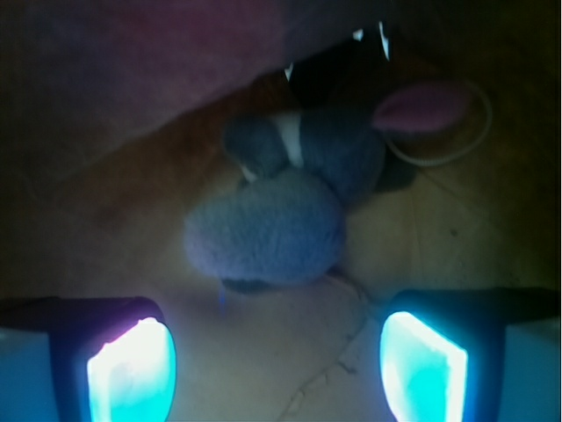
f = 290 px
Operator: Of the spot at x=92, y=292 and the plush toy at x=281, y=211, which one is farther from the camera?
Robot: The spot at x=92, y=292
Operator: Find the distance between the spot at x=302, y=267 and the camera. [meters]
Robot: Approximately 0.061 meters
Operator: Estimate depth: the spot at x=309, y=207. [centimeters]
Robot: Approximately 6.0 centimeters
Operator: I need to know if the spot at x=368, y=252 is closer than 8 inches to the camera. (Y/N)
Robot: Y
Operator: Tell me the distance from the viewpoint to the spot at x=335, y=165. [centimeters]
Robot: Approximately 6.8 centimeters
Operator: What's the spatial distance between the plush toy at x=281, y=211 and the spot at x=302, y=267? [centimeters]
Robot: Approximately 1.3 centimeters
